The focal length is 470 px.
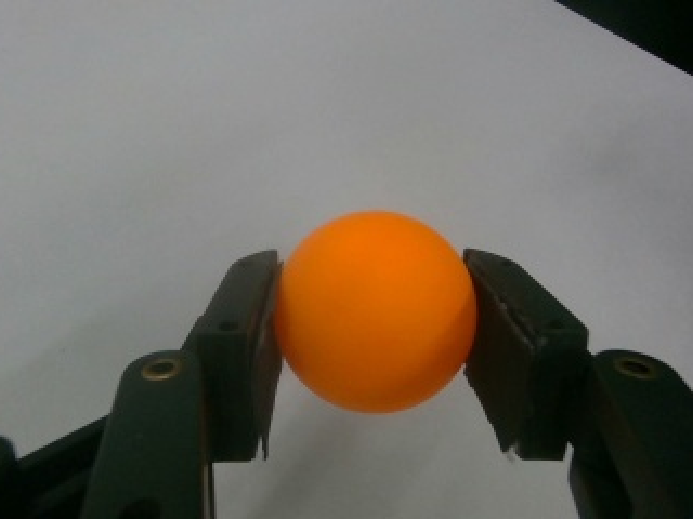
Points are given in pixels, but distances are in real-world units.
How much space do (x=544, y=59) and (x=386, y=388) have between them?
32.7 centimetres

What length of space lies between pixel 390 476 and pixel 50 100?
8.12 inches

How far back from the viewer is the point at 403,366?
7.2 cm

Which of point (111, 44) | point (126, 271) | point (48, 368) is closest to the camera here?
point (48, 368)

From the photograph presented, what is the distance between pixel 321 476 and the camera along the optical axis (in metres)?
0.140

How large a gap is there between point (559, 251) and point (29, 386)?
216mm

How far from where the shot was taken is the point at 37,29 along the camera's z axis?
0.223 metres

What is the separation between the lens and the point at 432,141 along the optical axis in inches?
9.69

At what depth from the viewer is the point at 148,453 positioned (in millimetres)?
49

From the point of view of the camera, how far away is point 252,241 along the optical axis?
18.2 centimetres

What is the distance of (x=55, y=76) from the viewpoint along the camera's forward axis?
0.680ft

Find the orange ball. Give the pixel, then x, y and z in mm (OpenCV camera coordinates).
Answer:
(375, 310), at (4, 7, 70)

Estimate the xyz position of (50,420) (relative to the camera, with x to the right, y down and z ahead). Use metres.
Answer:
(-0.085, 0.046, 0.129)

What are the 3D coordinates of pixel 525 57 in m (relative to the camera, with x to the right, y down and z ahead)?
(0.121, -0.138, 0.324)

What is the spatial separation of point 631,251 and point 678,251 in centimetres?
3.1

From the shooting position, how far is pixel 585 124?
0.293m

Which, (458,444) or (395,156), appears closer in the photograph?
(458,444)

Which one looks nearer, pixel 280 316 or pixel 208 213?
pixel 280 316
